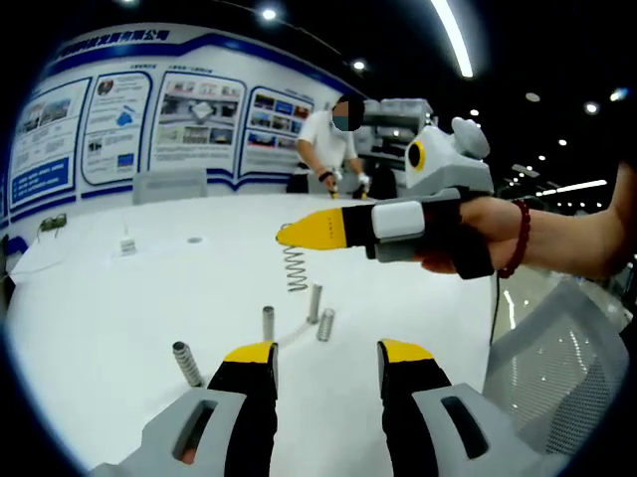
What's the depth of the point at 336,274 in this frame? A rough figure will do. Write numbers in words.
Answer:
forty centimetres
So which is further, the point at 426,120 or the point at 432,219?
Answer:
the point at 426,120
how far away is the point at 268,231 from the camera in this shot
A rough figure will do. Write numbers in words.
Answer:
fifty-nine centimetres
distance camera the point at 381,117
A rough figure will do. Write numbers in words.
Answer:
two hundred twenty-eight centimetres
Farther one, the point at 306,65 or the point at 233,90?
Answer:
the point at 306,65
